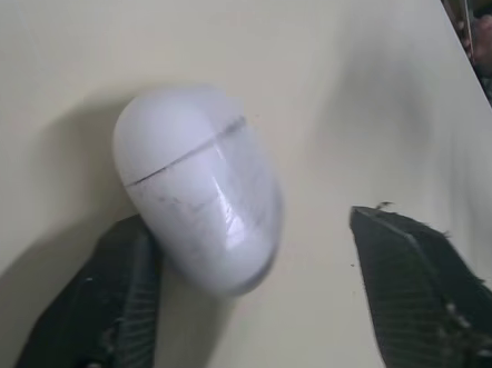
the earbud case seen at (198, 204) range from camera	0.08 metres.
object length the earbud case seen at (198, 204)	0.04 metres.
